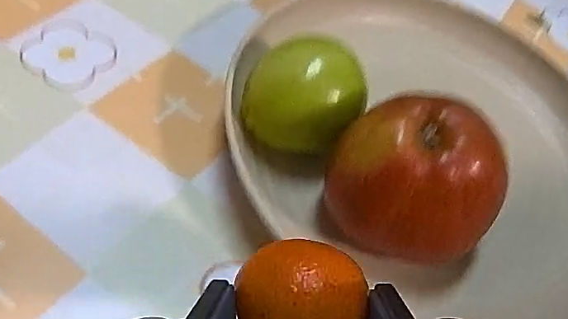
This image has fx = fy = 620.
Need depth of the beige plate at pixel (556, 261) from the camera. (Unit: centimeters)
25.2 cm.
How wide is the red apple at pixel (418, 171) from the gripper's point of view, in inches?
2.5 in.
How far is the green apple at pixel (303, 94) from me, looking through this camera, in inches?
8.9 in.
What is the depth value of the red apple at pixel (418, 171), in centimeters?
19.6 cm.
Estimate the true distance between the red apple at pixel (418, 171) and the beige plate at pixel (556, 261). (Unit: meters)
0.102 m.
